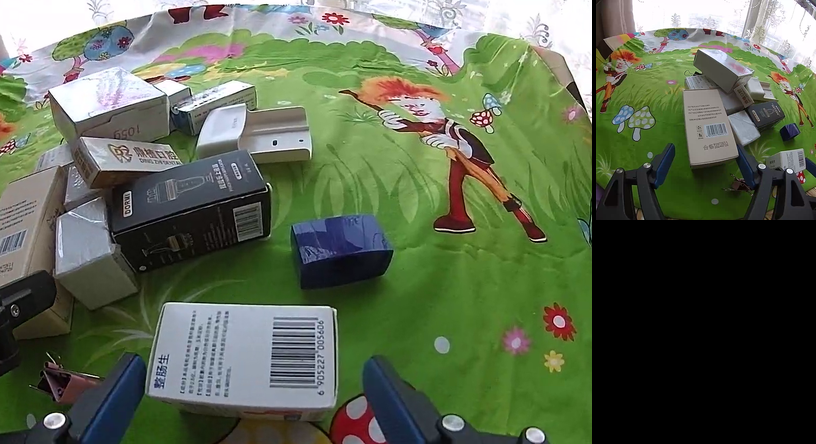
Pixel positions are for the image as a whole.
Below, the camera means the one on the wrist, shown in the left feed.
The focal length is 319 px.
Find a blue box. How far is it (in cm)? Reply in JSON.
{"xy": [341, 250], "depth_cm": 15.1}
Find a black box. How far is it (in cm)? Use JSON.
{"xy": [193, 209], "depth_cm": 15.3}
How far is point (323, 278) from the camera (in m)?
0.161
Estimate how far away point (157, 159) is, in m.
0.194
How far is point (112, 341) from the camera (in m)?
0.158
